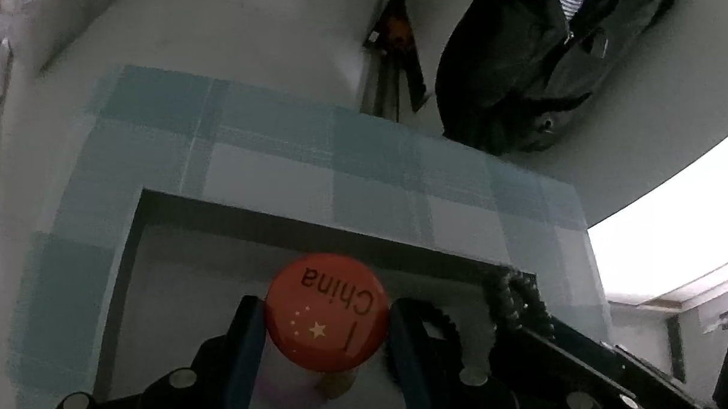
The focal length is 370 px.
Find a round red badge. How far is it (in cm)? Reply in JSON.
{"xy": [321, 290], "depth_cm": 12.1}
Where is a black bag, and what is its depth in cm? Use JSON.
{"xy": [565, 39], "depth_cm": 34.8}
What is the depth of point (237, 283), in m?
0.16
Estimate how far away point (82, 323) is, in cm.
13.1
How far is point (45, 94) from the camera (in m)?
0.59
